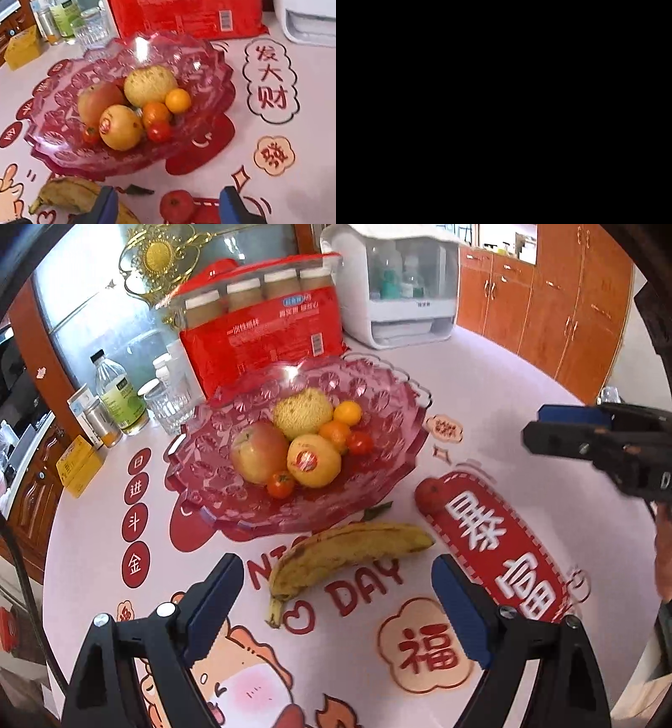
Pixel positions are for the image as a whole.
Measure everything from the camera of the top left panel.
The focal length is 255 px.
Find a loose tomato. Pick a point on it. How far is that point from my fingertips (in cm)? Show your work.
Where the fingertips would meet: at (170, 195), depth ≈ 12.9 cm
Loose tomato: at (177, 206), depth ≈ 23.5 cm
Forward = object depth - fingertip depth = 23.5 - 12.9 = 10.6 cm
Right of the fingertips ≈ 0.7 cm
Down from the fingertips ≈ 4.0 cm
Straight-line distance = sqrt(forward^2 + right^2 + down^2) = sqrt(10.6^2 + 0.7^2 + 4.0^2) = 11.4 cm
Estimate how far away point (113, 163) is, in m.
0.282
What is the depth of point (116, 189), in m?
0.293
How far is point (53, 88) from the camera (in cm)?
36.3
